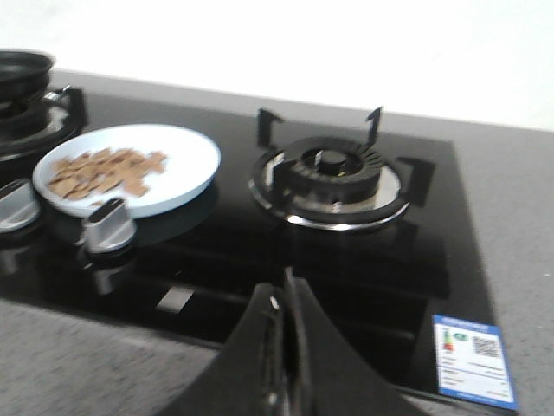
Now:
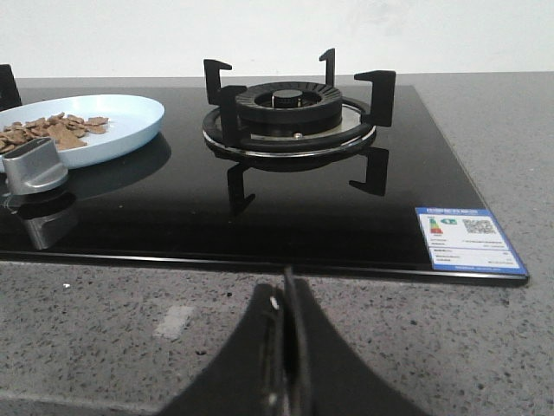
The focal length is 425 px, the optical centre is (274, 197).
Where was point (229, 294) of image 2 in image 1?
hidden
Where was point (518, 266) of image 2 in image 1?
[511, 400]
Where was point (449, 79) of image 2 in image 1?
[490, 134]
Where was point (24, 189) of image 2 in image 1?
[98, 249]
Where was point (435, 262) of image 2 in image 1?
[442, 384]
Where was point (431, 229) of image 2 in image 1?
[444, 344]
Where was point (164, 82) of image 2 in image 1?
[214, 101]
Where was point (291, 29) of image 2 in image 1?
[341, 64]
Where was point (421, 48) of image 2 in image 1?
[467, 98]
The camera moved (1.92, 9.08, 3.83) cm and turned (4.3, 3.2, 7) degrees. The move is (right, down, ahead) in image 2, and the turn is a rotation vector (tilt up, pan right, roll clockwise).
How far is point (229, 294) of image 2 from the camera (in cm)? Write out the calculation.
In image 1: hidden, so can't triangulate
Depth by eye ≈ 22.5 cm
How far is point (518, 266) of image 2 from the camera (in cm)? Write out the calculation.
In image 1: (511, 400)
Lens distortion: small
With the camera's turn undone = (511, 400) rotated by (-4.3, -3.2, -7) degrees = (513, 404)
Disparity in y = 404 − 266 = 138 px
Pixels from centre = 404 − 197 = 207 px
Depth = (focal length × move down − pixels from centre × move ahead) / disparity = (425 × 9.08 − 207 × 3.83) / 138 = (3859 − 792.81) / 138 = 3066.19 / 138 = 22.2 cm
